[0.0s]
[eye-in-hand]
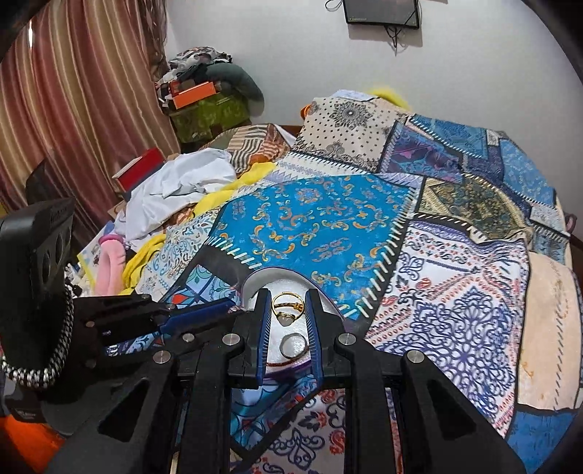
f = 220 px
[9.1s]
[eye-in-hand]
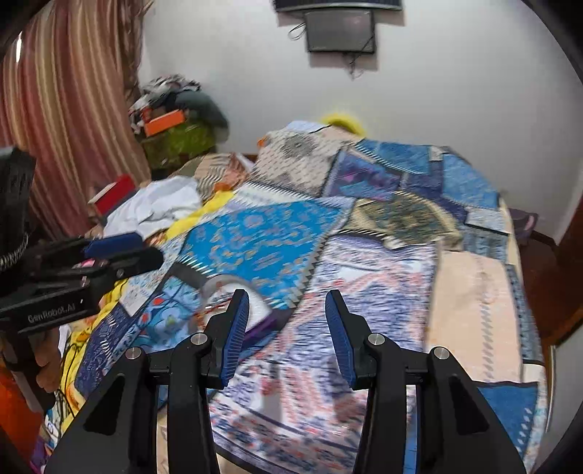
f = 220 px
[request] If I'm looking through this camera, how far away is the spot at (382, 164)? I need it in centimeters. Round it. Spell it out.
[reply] sixty-one centimetres
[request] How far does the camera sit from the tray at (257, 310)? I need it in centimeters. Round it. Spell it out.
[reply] twenty-four centimetres
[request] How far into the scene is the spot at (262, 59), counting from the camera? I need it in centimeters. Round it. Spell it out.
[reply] one hundred thirteen centimetres
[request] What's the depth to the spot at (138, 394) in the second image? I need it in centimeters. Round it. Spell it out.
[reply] five centimetres
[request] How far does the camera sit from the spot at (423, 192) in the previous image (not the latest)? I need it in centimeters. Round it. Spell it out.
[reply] thirty centimetres
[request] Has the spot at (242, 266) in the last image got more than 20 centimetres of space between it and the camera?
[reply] yes
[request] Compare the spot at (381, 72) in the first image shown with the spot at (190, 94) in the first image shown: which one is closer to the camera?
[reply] the spot at (381, 72) in the first image shown
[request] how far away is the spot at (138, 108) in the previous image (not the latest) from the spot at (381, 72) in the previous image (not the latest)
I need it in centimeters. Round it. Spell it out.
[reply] one hundred sixty-eight centimetres
